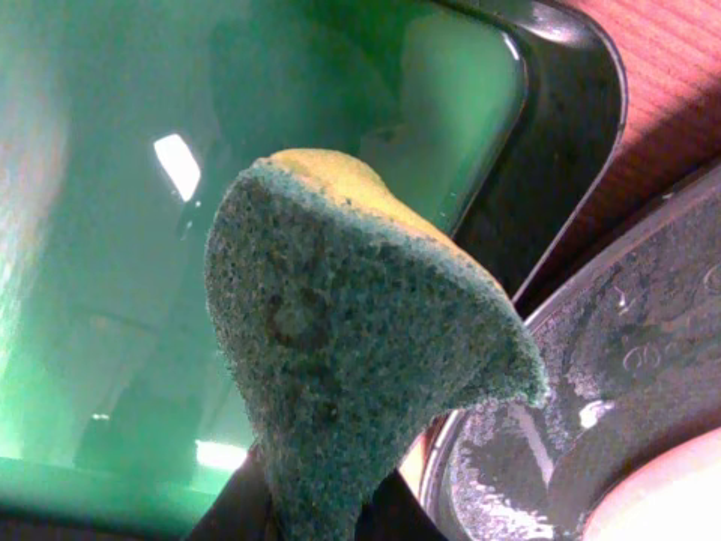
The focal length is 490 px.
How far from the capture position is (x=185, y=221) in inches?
5.77

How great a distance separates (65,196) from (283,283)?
0.107m

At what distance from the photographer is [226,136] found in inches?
5.23

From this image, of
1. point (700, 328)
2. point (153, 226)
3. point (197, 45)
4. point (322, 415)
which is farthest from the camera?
point (700, 328)

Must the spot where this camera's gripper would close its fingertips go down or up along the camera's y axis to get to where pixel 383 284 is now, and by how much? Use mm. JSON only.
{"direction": "up", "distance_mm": 32}

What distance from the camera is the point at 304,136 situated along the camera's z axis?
5.31 inches

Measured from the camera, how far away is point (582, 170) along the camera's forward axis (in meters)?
0.111

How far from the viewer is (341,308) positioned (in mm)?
66

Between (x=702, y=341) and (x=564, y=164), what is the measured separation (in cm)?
12.3

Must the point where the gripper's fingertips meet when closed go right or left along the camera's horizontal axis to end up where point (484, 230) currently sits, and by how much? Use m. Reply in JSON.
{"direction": "right", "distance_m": 0.045}

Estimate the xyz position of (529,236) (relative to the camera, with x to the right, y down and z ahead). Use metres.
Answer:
(0.042, -0.009, 0.127)

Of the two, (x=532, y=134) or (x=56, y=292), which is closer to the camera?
(x=532, y=134)

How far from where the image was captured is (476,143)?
0.457 ft

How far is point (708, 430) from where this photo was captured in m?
0.230

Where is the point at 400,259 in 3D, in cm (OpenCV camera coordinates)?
(0.5, -0.1, 6.6)

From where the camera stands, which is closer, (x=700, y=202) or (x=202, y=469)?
(x=700, y=202)

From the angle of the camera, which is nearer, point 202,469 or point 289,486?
point 289,486

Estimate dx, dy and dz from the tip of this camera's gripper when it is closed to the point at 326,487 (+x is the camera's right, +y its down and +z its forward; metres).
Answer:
(0.005, -0.002, -0.023)

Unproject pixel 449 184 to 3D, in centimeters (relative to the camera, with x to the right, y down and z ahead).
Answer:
(2.6, -2.5, 14.6)

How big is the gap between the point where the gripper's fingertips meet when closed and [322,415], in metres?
0.031

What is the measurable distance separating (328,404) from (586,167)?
7.9 cm

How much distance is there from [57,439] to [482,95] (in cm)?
21.3

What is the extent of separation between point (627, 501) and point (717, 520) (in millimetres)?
53

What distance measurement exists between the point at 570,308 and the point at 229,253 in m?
0.140

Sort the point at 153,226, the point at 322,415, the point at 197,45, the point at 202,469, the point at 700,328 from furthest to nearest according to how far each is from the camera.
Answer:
the point at 202,469
the point at 700,328
the point at 153,226
the point at 197,45
the point at 322,415

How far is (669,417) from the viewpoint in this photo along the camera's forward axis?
0.220m

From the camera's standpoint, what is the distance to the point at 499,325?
0.072 meters
